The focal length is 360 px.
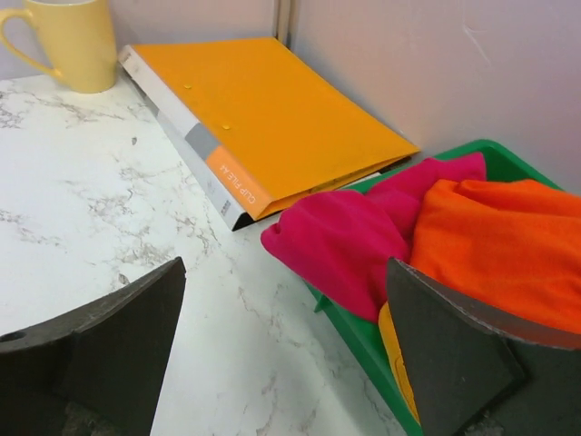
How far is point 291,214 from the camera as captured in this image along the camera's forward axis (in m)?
0.217

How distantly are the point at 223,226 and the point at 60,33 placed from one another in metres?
0.276

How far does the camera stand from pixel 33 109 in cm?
39.9

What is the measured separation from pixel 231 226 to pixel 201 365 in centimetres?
12.1

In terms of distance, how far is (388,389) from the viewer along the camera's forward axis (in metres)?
0.228

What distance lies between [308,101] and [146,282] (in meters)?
0.381

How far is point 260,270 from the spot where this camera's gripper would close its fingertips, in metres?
0.150

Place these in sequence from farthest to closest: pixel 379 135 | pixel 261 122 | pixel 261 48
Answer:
pixel 261 48 → pixel 379 135 → pixel 261 122

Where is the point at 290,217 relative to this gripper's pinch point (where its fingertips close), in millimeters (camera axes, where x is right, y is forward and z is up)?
(3, 67, 22)

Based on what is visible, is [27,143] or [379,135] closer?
[27,143]

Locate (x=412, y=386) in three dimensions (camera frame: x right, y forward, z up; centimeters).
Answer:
(4.2, 11.9, -5.7)

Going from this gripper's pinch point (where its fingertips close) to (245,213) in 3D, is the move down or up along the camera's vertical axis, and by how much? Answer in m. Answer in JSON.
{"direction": "up", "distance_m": 0.026}

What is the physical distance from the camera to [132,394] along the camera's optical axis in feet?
0.324

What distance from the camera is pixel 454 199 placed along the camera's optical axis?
260 millimetres

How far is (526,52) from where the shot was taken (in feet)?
1.006

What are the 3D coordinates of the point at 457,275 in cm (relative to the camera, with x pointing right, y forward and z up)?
(9.9, 20.6, -3.3)

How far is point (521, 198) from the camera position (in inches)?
9.77

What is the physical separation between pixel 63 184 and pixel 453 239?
1.110 feet

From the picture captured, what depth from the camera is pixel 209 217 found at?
0.326m

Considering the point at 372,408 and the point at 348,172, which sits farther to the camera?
the point at 348,172

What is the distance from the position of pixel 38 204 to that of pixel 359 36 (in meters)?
0.412

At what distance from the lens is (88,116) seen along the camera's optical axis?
0.402 m

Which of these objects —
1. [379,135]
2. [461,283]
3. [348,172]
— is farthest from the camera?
[379,135]

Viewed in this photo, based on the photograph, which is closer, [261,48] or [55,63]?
[55,63]

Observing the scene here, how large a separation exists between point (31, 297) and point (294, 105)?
1.072 ft

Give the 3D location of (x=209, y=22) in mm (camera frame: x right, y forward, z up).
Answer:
(-115, 511, 285)

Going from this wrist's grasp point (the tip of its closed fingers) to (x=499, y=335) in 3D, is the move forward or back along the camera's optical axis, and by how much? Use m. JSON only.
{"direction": "back", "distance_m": 0.077}
